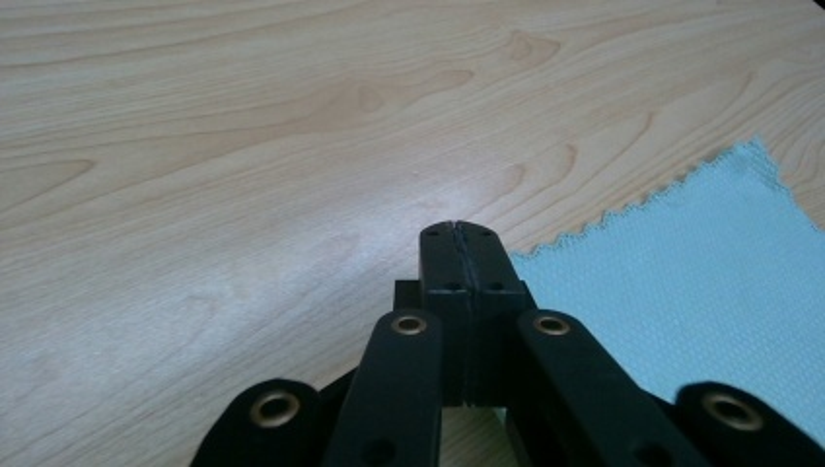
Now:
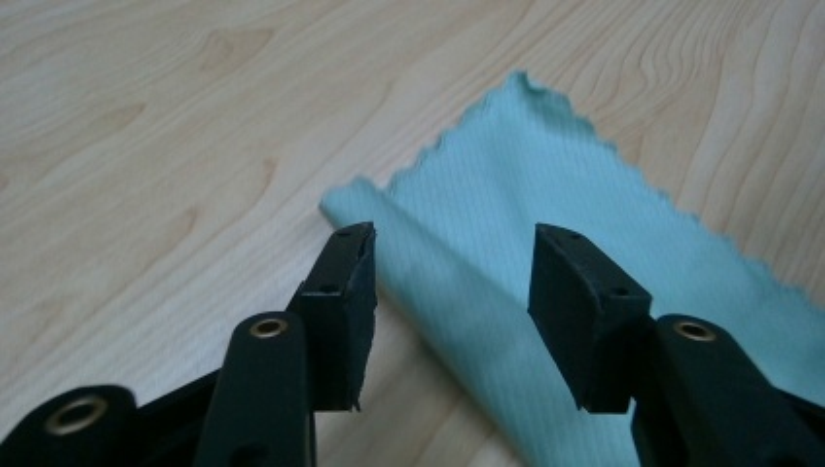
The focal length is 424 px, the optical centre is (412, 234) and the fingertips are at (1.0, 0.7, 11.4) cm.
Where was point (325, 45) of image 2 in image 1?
[600, 68]
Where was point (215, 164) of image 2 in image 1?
[532, 135]
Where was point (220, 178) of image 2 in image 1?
[538, 147]
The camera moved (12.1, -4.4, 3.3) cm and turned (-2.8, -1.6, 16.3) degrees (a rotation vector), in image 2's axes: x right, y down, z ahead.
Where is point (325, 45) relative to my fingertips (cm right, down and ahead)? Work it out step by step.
Match in image 1: (600, 68)
Lens distortion: small
Corrected for the turn = (600, 68) rotated by (2.8, 1.6, -16.3) degrees = (559, -8)
Shift in x = 559 - 325 = 234 px
Pixels from centre = 559 - 412 = 147 px
Depth = (focal length · move right - pixels from centre · move ahead) / shift = (424 · 12.1 - 147 · 3.3) / 234 = (5130.4 - 485.1) / 234 = 4645.3 / 234 = 19.9 cm
Right of the camera = (x - centre x) · depth / focal length = (325 - 412) · 19.9 / 424 = -4.1 cm
Down from the camera = (y - centre y) · depth / focal length = (45 - 234) · 19.9 / 424 = -8.9 cm
Offset = (right, down, depth) - fingertips = (-4.1, -8.9, 19.9) - (1.0, 0.7, 11.4) = (-5.1, -9.6, 8.5) cm
Would the fingertips close on that exact spot? no
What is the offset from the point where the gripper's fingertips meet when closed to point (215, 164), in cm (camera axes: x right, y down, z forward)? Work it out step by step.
Match in image 1: (532, 135)
Lens distortion: small
Corrected for the turn = (532, 135) rotated by (2.8, 1.6, -16.3) degrees = (510, 80)
Shift in x = 510 - 215 = 295 px
Pixels from centre = 510 - 412 = 98 px
Depth = (focal length · move right - pixels from centre · move ahead) / shift = (424 · 12.1 - 98 · 3.3) / 295 = (5130.4 - 323.4) / 295 = 4807 / 295 = 16.3 cm
Right of the camera = (x - centre x) · depth / focal length = (215 - 412) · 16.3 / 424 = -7.6 cm
Down from the camera = (y - centre y) · depth / focal length = (164 - 234) · 16.3 / 424 = -2.7 cm
Offset = (right, down, depth) - fingertips = (-7.6, -2.7, 16.3) - (1.0, 0.7, 11.4) = (-8.6, -3.4, 4.9) cm
Would the fingertips close on that exact spot? no
